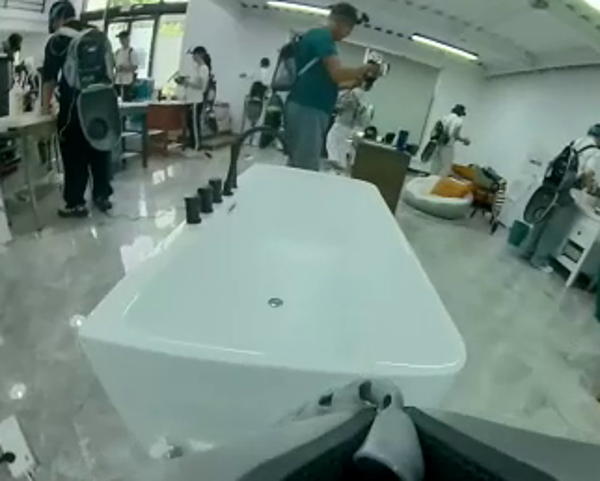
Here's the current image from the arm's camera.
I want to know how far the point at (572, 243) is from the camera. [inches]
Around 81.1 in
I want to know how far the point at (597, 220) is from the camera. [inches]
Around 69.7 in
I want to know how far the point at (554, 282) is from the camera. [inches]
Around 80.5 in
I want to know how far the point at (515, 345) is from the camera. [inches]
Around 48.6 in
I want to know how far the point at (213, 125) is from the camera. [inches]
Around 176.2 in
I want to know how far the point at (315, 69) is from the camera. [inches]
Around 68.8 in
